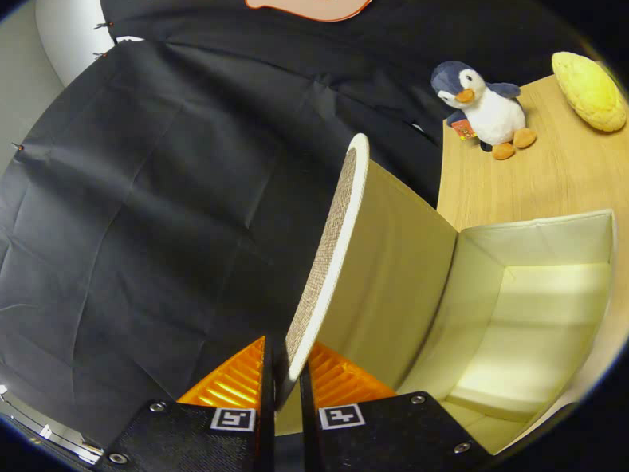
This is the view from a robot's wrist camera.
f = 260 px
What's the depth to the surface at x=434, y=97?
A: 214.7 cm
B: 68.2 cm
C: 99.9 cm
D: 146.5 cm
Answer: B
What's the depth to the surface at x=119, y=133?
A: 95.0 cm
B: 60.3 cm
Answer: B
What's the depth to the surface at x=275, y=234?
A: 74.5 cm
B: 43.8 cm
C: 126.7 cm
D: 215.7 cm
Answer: A
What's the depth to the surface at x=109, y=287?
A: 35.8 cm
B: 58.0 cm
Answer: B
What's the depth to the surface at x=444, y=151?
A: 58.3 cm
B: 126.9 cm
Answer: A
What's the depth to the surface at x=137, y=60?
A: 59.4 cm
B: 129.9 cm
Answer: A
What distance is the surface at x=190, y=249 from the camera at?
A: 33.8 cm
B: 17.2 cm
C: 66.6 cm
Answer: C
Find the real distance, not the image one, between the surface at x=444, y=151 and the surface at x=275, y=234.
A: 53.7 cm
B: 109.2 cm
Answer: A
